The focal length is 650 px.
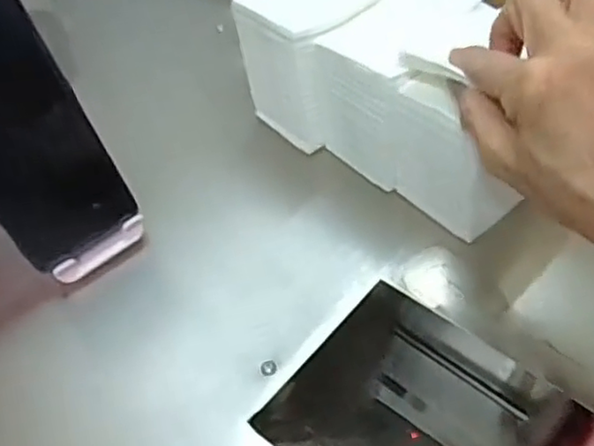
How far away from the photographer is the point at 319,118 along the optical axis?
0.471m

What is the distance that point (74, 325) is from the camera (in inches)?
17.86

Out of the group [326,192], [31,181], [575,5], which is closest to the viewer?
[575,5]

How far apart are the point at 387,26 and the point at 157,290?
0.785ft

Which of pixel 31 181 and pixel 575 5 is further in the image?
pixel 31 181

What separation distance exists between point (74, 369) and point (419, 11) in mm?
330

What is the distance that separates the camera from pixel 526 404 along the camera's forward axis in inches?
18.35

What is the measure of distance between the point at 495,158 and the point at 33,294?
1.139ft

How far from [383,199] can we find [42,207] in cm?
22.4

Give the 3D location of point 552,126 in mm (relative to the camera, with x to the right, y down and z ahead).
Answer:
(113, -42, 284)

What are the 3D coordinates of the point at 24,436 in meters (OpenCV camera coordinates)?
(-0.179, 0.142, 0.437)

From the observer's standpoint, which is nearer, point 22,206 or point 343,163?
point 22,206

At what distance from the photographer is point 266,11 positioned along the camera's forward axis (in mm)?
435

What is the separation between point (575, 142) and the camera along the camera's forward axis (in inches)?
11.13

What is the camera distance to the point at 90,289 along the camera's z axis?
0.459m

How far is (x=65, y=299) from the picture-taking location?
0.452 m

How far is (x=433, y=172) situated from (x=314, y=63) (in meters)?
0.104

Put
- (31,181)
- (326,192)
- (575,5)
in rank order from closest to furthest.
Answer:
(575,5) → (31,181) → (326,192)

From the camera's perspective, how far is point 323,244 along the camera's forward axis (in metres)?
0.473

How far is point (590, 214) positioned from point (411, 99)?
135mm

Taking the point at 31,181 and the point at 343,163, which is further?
the point at 343,163

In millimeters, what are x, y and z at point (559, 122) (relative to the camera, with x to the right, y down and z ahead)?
(115, -44, 283)

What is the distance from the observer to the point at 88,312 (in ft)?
1.502
